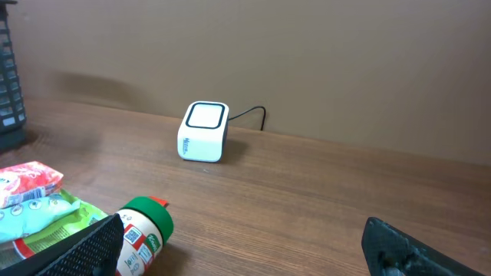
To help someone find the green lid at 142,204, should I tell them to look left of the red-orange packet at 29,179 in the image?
No.
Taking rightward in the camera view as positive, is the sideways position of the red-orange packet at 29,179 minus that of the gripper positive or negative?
Negative.
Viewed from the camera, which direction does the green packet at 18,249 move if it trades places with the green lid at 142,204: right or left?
Right.
